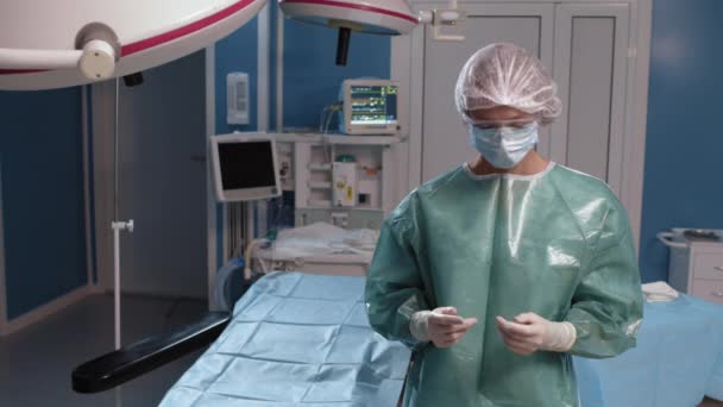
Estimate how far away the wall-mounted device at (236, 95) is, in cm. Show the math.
Opposite edges: (238, 71), (238, 125)
True size ≈ 30.8 cm
Size in pixels = 125 - 71 = 54 px
Focal length ≈ 700 px
Distance from the camera = focal length * true size / size in pixels = 700 * 30.8 / 54 = 399.3 cm
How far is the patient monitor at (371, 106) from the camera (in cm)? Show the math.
Opposite edges: (342, 106), (399, 106)
True size ≈ 30.0 cm
Size in pixels = 399 - 342 = 57 px
Distance from the camera = focal length * true size / size in pixels = 700 * 30.0 / 57 = 368.4 cm
